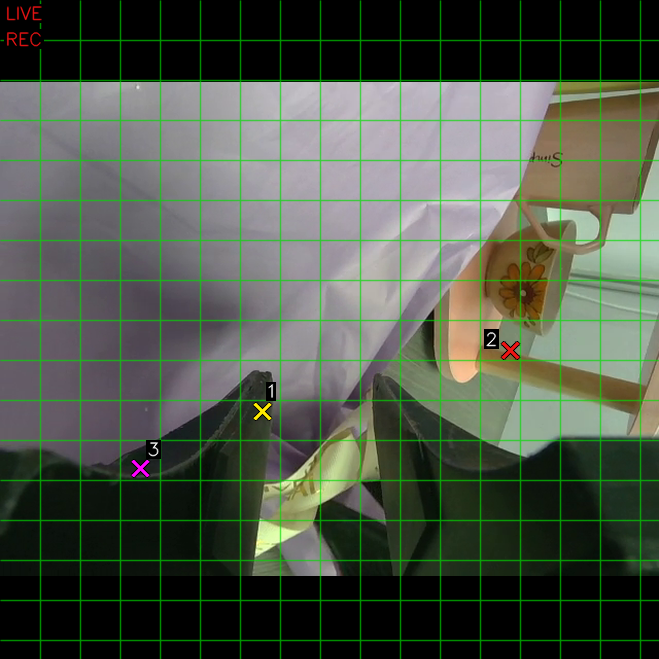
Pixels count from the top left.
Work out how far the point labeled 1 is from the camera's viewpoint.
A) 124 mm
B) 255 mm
A
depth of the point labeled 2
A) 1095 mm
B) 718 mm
B
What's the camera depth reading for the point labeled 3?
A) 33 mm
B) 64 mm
B
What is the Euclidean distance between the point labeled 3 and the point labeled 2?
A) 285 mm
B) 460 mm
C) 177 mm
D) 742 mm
D
